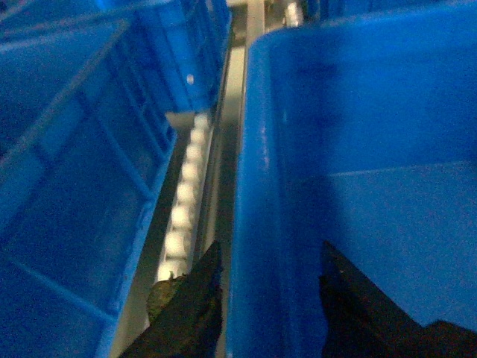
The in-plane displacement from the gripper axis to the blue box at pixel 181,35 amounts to 0.089 m to the left and 0.040 m up.
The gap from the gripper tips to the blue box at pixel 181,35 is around 0.378 m.
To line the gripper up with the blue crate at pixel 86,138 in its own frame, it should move 0.144 m to the left and 0.027 m down.
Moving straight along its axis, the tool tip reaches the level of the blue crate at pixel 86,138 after 0.172 m.
